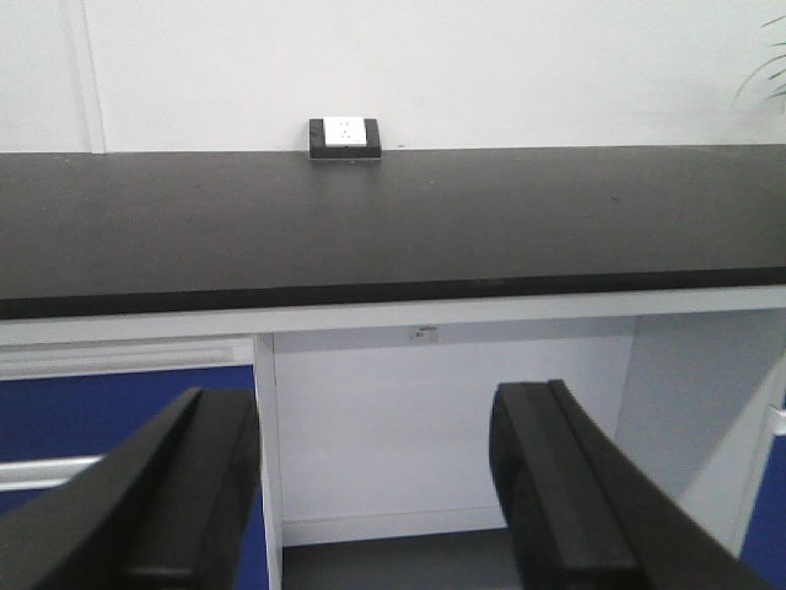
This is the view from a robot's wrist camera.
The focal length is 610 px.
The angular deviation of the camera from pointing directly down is 65 deg.
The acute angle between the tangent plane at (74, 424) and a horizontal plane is 88 deg.
